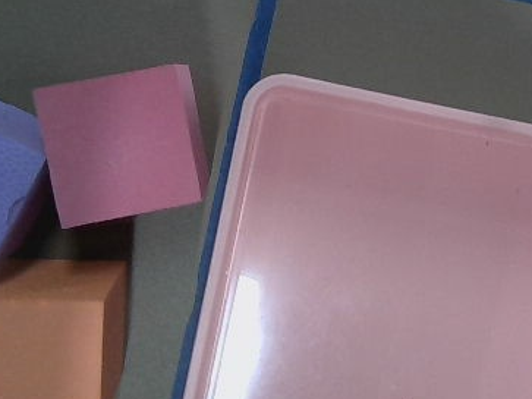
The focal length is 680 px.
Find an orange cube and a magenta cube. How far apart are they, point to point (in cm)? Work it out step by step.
Orange cube: pixel (41, 324), depth ~ 28.8 cm
Magenta cube: pixel (123, 144), depth ~ 28.0 cm
Difference in the image plane ~ 8.6 cm
Depth difference = 28.8 - 28.0 = 0.8 cm
Distance = sqrt(difference in the image plane**2 + depth difference**2) = sqrt(8.6**2 + 0.8**2) = 8.6 cm
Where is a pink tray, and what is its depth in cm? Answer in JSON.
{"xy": [456, 299], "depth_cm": 36.2}
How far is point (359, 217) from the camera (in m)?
0.35
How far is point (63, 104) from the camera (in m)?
0.28
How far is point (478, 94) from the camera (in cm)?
35.4
